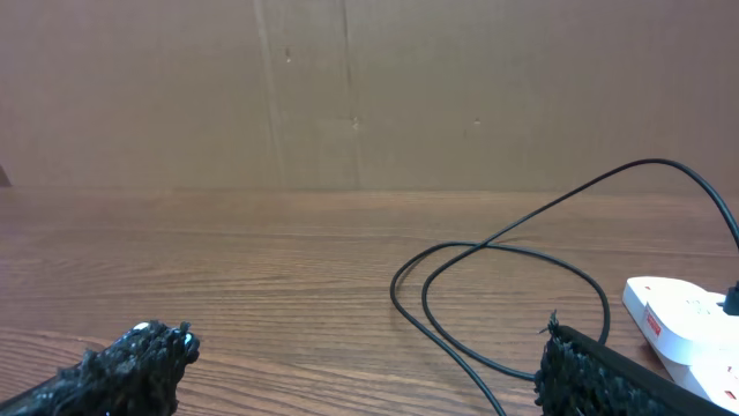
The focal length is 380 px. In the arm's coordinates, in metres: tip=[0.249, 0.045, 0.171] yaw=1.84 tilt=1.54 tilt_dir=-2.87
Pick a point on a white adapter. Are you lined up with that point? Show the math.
White adapter: at (688, 328)
Where the gripper would land if lowered vertically: below the picture
Offset right in the picture ≈ 0.210 m
Offset up in the picture ≈ 0.123 m
Picture right, in the arm's axes = (cos(yaw), sin(yaw)) = (cos(1.84), sin(1.84)) = (-0.266, 0.964)
Picture up, in the arm's axes = (-sin(yaw), cos(yaw)) = (-0.964, -0.266)
Move = offset right · picture right + offset up · picture up = 0.210 · (-0.266, 0.964) + 0.123 · (-0.964, -0.266) = (-0.174, 0.170) m
Target = tip + move = (0.249, 0.045) + (-0.174, 0.170) = (0.075, 0.215) m
Length of the move = √((-0.174)² + 0.170²) = 0.243 m
Lined up (within 0.02 m)? 0.243 ≥ 0.02, so no
